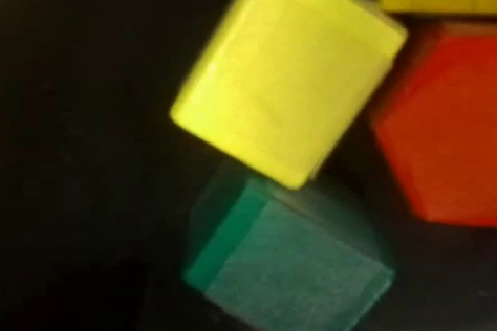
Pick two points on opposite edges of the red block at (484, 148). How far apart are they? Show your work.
Actual size ≈ 3.7 cm
Edge pixels: (480, 225), (491, 24)
Size in the image = sqrt((491 - 480)^2 + (225 - 24)^2) = 201 px
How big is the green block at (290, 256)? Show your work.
Actual size ≈ 4.1 cm
Edge pixels: (195, 207), (376, 301)
Size in the image = sqrt((376 - 195)^2 + (301 - 207)^2) = 204 px
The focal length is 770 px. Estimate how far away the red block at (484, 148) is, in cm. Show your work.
Depth = focal length * actual size / size in the image = 770 * 3.7 / 201 = 14.2 cm
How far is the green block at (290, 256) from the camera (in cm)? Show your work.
Depth = focal length * actual size / size in the image = 770 * 4.1 / 204 = 15.5 cm
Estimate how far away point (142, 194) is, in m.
0.152
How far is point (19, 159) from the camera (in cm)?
12.1
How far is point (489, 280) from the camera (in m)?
0.177
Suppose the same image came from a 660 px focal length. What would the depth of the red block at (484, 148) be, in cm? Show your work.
Depth = focal length * actual size / size in the image = 660 * 3.7 / 201 = 12.1 cm
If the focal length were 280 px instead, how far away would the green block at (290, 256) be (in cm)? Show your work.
Depth = focal length * actual size / size in the image = 280 * 4.1 / 204 = 5.6 cm
